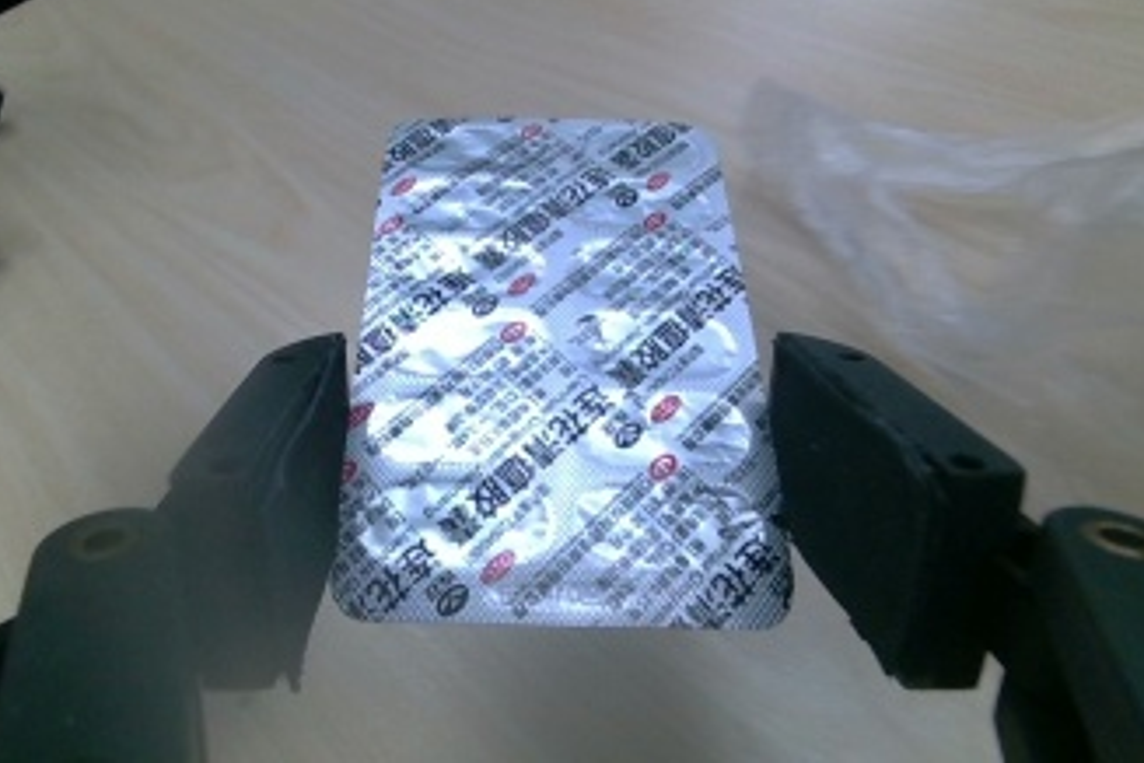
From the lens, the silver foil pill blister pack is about 90 millimeters away.
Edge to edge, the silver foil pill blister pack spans 52 millimeters.
